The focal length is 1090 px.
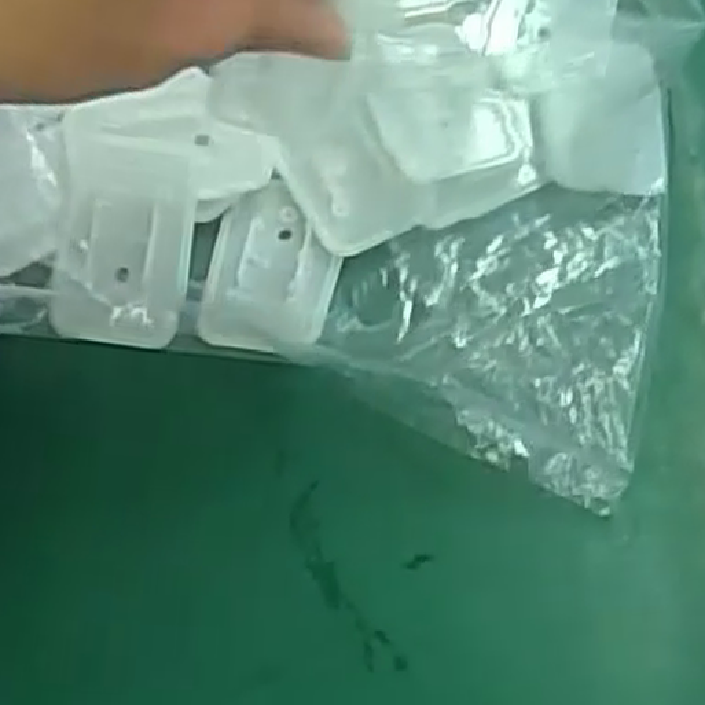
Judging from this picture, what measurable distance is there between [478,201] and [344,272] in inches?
2.05

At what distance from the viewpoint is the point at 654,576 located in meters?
0.31

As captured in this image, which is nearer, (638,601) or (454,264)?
(638,601)

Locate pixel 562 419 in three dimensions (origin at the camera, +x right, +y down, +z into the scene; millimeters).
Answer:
(61, 20, 318)

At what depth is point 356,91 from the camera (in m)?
0.37

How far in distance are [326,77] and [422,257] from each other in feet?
0.23

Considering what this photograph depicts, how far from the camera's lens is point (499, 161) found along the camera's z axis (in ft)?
1.22

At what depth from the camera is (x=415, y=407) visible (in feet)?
1.05

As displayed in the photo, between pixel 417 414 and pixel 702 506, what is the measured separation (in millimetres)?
86

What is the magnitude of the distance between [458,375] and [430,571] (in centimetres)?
5.8

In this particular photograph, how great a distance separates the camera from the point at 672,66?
14.32 inches

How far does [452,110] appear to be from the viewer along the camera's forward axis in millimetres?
375

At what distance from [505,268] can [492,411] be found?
0.07 m

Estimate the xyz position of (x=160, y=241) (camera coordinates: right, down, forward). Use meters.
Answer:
(-0.065, -0.038, 0.367)

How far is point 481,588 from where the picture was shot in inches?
12.35

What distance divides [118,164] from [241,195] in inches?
1.67

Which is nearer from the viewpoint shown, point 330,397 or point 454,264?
point 330,397

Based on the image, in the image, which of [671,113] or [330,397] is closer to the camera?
[330,397]

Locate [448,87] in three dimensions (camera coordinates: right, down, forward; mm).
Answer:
(34, -92, 379)

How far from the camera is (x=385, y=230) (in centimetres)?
36.5

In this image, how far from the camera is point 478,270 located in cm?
36.4
